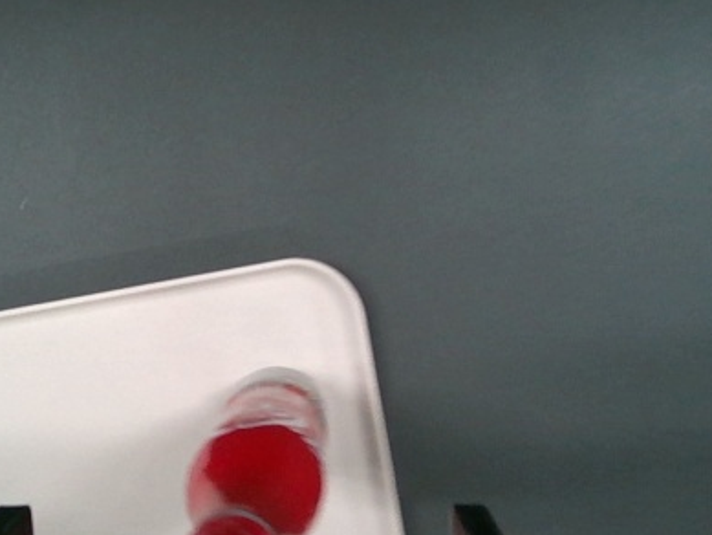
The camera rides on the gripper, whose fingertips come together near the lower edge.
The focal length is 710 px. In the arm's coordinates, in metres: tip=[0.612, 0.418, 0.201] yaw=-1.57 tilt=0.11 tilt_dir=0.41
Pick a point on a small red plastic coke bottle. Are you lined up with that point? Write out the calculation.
Small red plastic coke bottle: pixel (257, 475)
Going straight down, the gripper lands at: (281, 369)
Error right in the image ≈ -0.003 m
Error up in the image ≈ -0.017 m
Image right, in the arm's axes = (cos(yaw), sin(yaw)) = (cos(-1.57), sin(-1.57)) = (0.001, -1.000)
Image up, in the arm's axes = (-sin(yaw), cos(yaw)) = (1.000, 0.001)
Move = error right * image right + error up * image up = -0.003 * (0.001, -1.000) + (-0.017) * (1.000, 0.001) = (-0.017, 0.003) m
Goal = tip + move = (0.612, 0.418) + (-0.017, 0.003) = (0.595, 0.421) m
Length of the move = sqrt((-0.017)^2 + 0.003^2) = 0.017 m
Lined up (within 0.02 m)? 0.017 < 0.02, so yes
